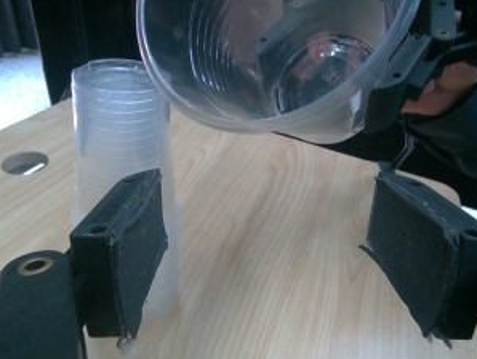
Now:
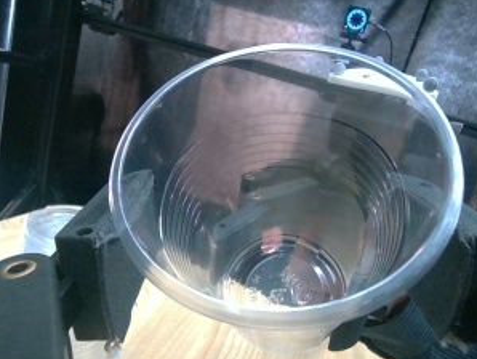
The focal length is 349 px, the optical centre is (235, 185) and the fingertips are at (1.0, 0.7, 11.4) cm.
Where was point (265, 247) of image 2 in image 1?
[314, 52]
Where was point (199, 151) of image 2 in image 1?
out of view
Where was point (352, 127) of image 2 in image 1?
out of view
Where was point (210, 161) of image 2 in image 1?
out of view
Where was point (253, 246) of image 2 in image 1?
[298, 52]
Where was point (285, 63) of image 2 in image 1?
out of view
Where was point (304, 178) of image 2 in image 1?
out of view
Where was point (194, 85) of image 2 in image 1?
out of view
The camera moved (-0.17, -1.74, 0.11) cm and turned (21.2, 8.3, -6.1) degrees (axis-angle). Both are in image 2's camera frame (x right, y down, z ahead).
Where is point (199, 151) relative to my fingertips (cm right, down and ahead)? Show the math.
In image 1: out of view, so can't triangulate
Estimated depth ≈ 12.3 cm
Right of the camera = (x − centre x) × depth ÷ focal length = (199 − 235) × 12.3 ÷ 349 = -1.3 cm
Down from the camera = (y − centre y) × depth ÷ focal length = (151 − 185) × 12.3 ÷ 349 = -1.2 cm
Offset = (right, down, depth) − fingertips = (-1.3, -1.2, 12.3) − (1.0, 0.7, 11.4) = (-2.3, -1.9, 0.9) cm
If I closed now, would that point be between the fingertips? maybe
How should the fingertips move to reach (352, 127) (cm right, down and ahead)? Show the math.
In image 1: out of view, so can't triangulate
Estimated depth ≈ 11.1 cm
Right of the camera = (x − centre x) × depth ÷ focal length = (352 − 235) × 11.1 ÷ 349 = 3.7 cm
Down from the camera = (y − centre y) × depth ÷ focal length = (127 − 185) × 11.1 ÷ 349 = -1.8 cm
Offset = (right, down, depth) − fingertips = (3.7, -1.8, 11.1) − (1.0, 0.7, 11.4) = (2.7, -2.5, -0.3) cm
If I closed now, would that point be between the fingertips? no
